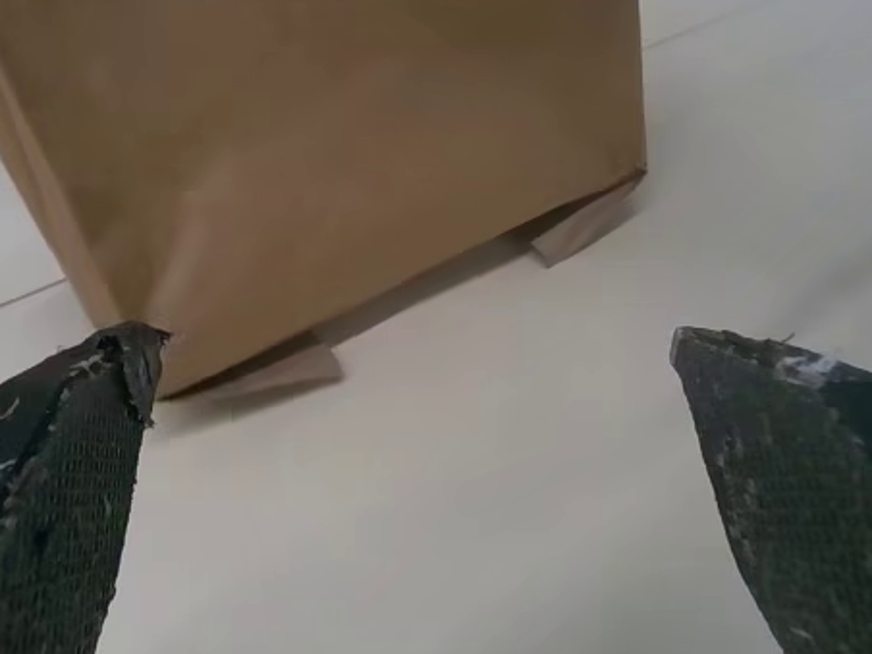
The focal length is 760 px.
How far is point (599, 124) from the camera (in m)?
0.276
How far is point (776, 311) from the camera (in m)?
0.261
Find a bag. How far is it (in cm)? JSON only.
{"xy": [271, 99], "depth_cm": 21.5}
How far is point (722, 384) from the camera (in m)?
0.090
